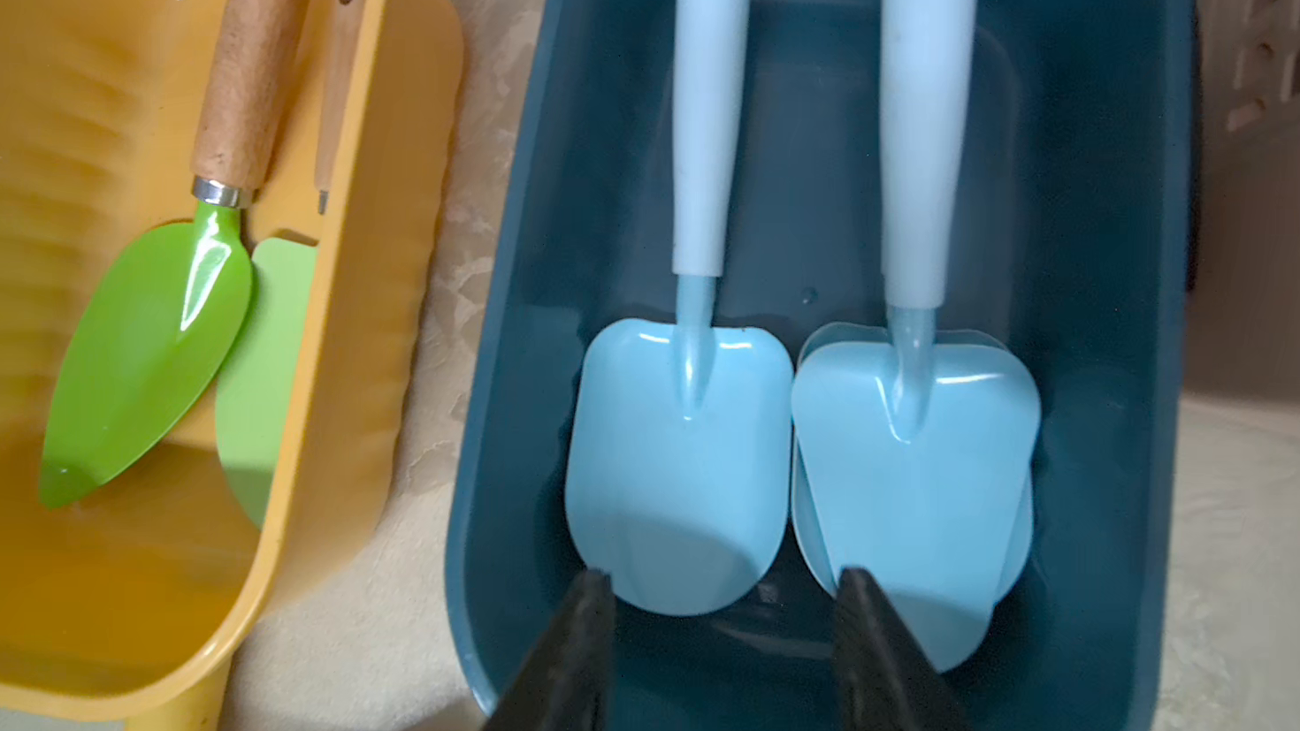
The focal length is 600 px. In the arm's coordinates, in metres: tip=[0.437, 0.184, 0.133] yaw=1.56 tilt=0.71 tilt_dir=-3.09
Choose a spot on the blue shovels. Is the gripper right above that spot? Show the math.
Blue shovels: at (681, 453)
Where the gripper would land: (742, 531)
Offset right in the image ≈ -0.019 m
Offset up in the image ≈ 0.022 m
Image right, in the arm's axes = (cos(yaw), sin(yaw)) = (cos(1.56), sin(1.56)) = (0.011, 1.000)
Image up, in the arm's axes = (-sin(yaw), cos(yaw)) = (-1.000, 0.011)
Move = offset right × image right + offset up × image up = -0.019 × (0.011, 1.000) + 0.022 × (-1.000, 0.011) = (-0.022, -0.019) m
Goal = tip + move = (0.437, 0.184) + (-0.022, -0.019) = (0.415, 0.165) m
Length of the move = √((-0.022)² + (-0.019)²) = 0.029 m
Lined up (within 0.02 m)? 0.029 ≥ 0.02, so no
